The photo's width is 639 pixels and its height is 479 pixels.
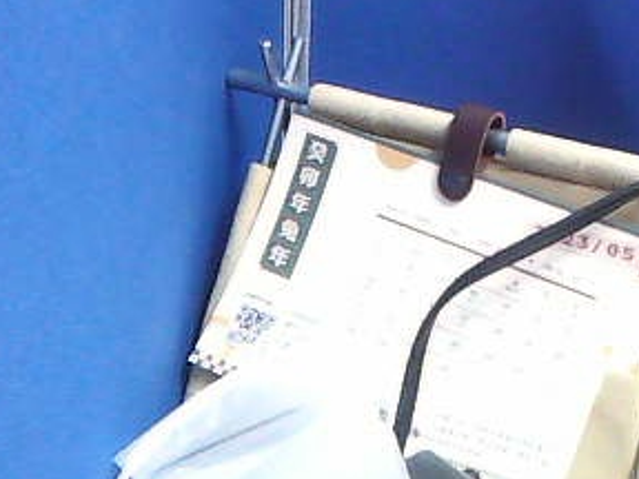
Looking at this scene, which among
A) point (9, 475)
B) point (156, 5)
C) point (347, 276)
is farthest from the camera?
point (347, 276)

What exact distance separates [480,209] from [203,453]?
135 millimetres

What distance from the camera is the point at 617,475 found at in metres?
0.36

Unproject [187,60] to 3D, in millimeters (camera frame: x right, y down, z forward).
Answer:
(-49, -67, 392)

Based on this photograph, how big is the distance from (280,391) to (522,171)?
0.404 feet

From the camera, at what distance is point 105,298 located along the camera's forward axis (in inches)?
13.41

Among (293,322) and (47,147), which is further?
(293,322)

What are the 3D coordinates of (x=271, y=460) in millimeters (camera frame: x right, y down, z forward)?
(-15, 74, 347)

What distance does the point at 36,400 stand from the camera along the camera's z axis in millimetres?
300

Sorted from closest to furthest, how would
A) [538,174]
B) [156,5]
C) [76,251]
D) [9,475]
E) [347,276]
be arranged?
1. [9,475]
2. [76,251]
3. [156,5]
4. [538,174]
5. [347,276]

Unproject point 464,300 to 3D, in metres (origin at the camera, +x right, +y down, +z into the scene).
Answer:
(0.056, 0.024, 0.387)

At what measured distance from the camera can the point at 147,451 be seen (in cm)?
36.8

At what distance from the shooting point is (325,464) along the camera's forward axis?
33.6cm

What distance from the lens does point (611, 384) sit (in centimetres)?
36.0

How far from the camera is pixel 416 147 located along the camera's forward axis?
0.40 meters

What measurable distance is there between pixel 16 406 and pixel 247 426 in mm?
101

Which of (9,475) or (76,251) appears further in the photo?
(76,251)

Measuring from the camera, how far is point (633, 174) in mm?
358

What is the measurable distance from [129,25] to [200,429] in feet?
0.46

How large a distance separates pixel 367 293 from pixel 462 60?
0.639 feet

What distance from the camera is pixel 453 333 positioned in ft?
1.27

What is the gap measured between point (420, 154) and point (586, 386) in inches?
4.44

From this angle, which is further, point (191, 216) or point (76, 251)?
point (191, 216)
